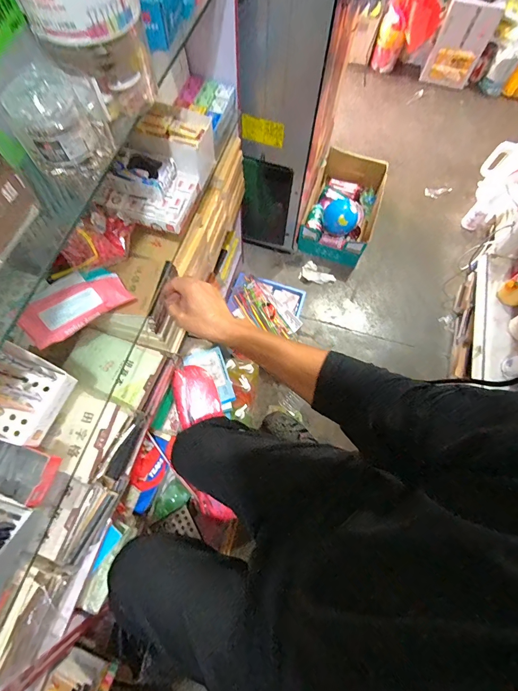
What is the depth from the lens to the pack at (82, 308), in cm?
57.7
